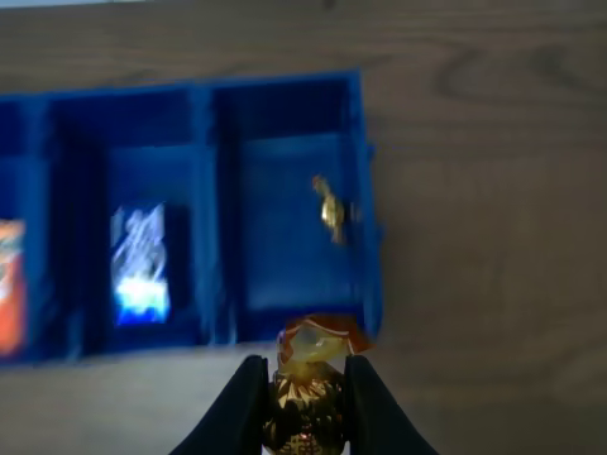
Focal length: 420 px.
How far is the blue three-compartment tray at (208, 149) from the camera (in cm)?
26.8
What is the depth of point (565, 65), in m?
0.356
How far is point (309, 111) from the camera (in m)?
0.293
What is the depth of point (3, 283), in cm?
25.9
